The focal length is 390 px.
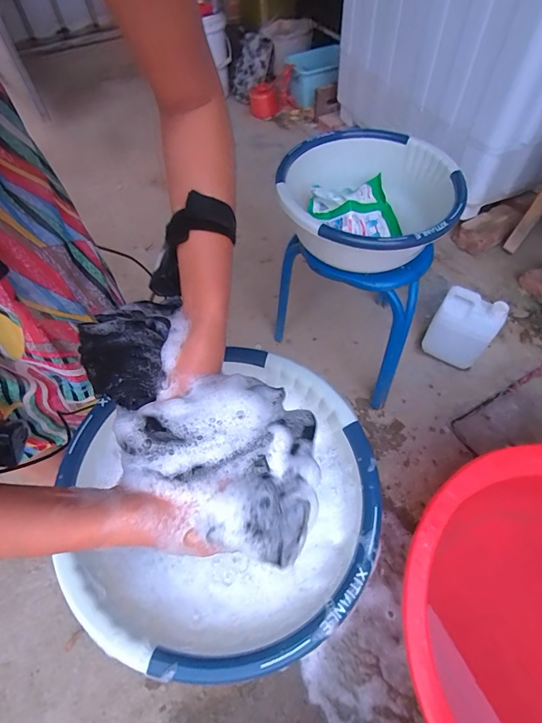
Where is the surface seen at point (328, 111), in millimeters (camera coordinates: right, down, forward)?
(268, -1159, 1813)

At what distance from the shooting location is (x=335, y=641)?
2.641 feet

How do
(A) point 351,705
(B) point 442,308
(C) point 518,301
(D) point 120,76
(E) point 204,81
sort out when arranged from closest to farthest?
(E) point 204,81
(A) point 351,705
(B) point 442,308
(C) point 518,301
(D) point 120,76

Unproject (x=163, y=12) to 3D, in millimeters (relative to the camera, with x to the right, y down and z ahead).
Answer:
(-85, -277, 312)

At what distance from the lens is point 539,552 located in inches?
32.83

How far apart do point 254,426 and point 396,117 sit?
1.534 m

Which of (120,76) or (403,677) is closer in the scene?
(403,677)

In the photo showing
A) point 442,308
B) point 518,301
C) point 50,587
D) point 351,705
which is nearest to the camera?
point 351,705

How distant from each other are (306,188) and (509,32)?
772mm

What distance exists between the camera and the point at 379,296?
1.272 meters

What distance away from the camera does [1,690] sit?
767mm

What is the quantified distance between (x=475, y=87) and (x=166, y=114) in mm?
1207

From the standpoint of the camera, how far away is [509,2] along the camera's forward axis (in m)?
0.989

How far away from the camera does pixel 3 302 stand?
1.590 ft

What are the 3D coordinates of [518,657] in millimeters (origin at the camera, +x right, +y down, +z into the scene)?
(534, 640, 822)

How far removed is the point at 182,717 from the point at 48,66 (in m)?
2.368

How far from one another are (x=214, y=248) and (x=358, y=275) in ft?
1.561

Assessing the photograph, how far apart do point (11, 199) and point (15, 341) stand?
0.193 meters

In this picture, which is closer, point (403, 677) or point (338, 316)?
point (403, 677)

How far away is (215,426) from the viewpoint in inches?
11.73

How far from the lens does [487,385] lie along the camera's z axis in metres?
1.106

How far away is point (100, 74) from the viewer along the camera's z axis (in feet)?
6.106
